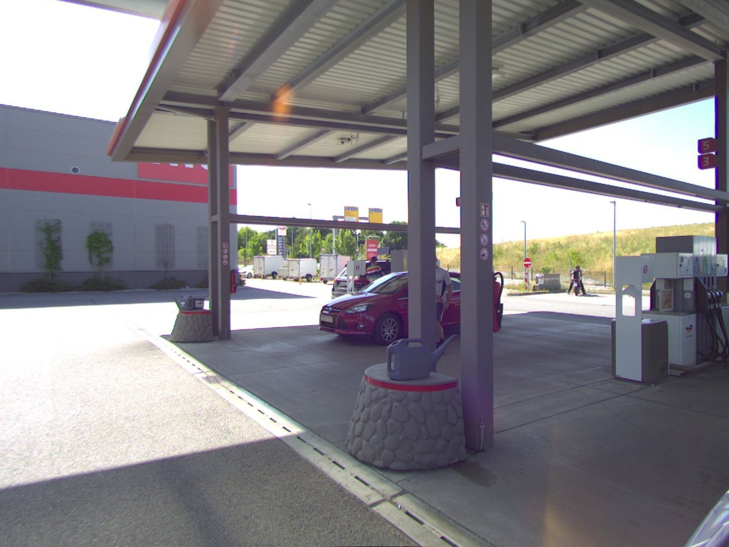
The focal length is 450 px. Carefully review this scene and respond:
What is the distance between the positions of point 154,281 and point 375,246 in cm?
1731

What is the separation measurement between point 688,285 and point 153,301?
61.8ft

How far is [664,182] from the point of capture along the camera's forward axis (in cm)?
553

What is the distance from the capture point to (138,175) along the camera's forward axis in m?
26.6

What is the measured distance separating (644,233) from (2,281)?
2435 inches

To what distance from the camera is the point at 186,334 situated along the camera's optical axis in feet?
29.9

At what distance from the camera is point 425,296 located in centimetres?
421

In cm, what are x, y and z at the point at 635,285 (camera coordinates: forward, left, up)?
(591, -362, -16)

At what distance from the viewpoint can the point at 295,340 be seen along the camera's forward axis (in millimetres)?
9283

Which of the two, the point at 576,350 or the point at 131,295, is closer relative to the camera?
the point at 576,350

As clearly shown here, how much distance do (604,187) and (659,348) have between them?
2.18 metres

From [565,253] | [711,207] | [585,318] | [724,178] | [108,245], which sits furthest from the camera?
[565,253]

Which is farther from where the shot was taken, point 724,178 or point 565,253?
point 565,253

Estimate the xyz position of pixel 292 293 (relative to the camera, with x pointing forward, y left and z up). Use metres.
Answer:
(25.46, 3.98, -1.08)

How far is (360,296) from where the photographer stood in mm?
9192

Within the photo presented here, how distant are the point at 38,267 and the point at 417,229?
26386 millimetres

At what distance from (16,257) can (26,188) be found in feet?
11.3

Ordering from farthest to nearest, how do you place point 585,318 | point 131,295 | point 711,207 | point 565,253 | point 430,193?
point 565,253
point 131,295
point 585,318
point 711,207
point 430,193

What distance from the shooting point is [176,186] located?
2775 cm

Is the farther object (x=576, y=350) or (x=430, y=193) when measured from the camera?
(x=576, y=350)

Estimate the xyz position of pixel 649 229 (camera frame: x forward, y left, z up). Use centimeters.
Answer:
(6039, -3893, 583)

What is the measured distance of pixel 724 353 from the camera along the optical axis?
6.82 m

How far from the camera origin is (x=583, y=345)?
9.00 meters
